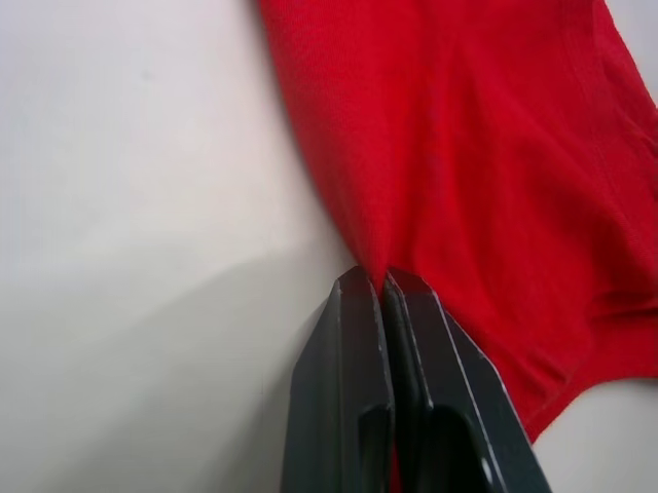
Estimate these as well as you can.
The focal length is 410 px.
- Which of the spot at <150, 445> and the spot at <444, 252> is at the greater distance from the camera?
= spot at <444, 252>
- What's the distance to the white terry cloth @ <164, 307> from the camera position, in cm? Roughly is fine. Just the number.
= not visible
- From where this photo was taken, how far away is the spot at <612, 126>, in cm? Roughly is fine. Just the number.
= 17
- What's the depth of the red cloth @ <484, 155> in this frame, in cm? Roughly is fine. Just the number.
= 12
